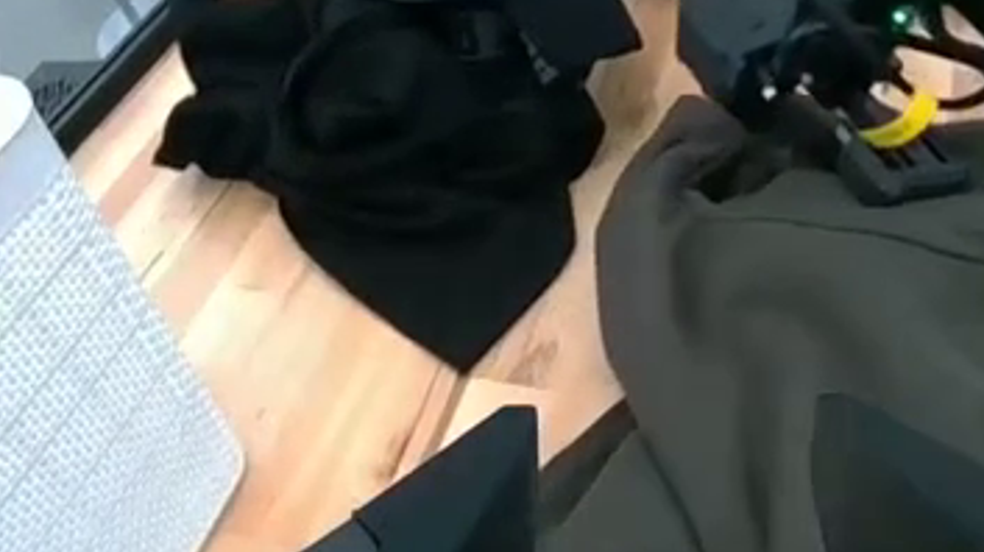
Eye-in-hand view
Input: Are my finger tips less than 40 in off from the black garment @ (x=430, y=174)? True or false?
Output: True.
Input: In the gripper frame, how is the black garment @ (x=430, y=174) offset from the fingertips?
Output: Left by 4.2 in, down by 2.2 in, forward by 16.1 in.
